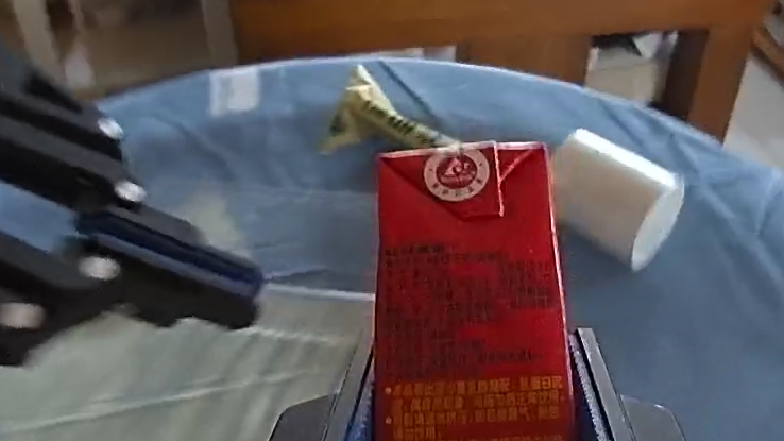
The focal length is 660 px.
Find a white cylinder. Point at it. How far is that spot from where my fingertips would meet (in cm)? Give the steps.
Where the fingertips would meet: pixel (473, 378), depth: about 12.9 cm
White cylinder: pixel (620, 199), depth: about 24.9 cm
Forward = object depth - fingertip depth = 24.9 - 12.9 = 12.0 cm
Right of the fingertips: about 5.8 cm
Down from the fingertips: about -3.6 cm
Straight-line distance = sqrt(forward^2 + right^2 + down^2) = sqrt(12.0^2 + 5.8^2 + (-3.6)^2) = 13.8 cm
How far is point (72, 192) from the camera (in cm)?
17.1
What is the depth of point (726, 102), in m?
1.13
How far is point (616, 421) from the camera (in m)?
0.09
